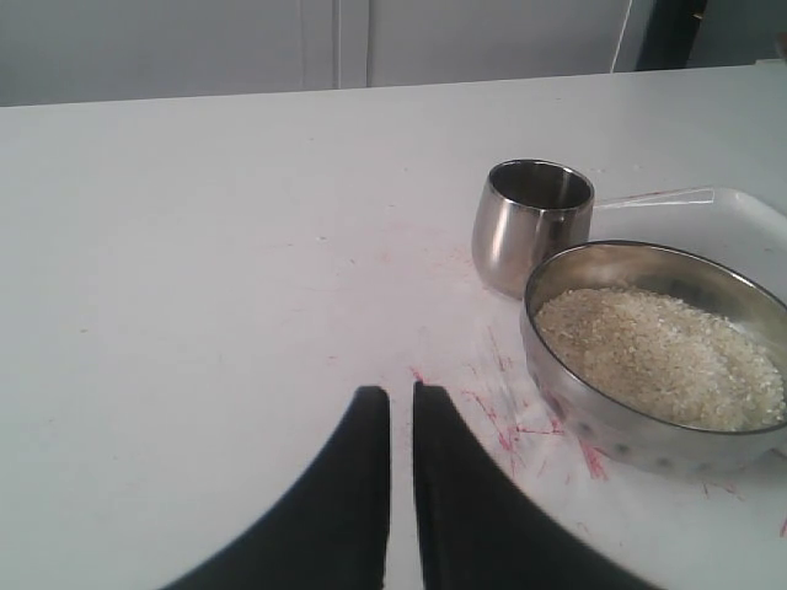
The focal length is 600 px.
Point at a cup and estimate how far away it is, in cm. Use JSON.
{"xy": [530, 228], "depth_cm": 42.7}
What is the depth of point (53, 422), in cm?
36.3
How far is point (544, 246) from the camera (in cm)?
43.2
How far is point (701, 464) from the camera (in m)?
0.32
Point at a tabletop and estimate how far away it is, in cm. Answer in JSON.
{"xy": [183, 246], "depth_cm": 50.5}
